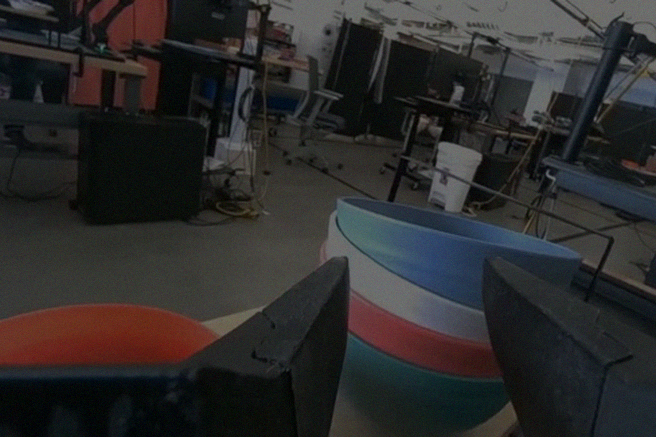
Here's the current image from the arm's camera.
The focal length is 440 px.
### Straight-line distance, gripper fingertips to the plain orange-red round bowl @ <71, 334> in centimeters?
Around 17.7 centimeters

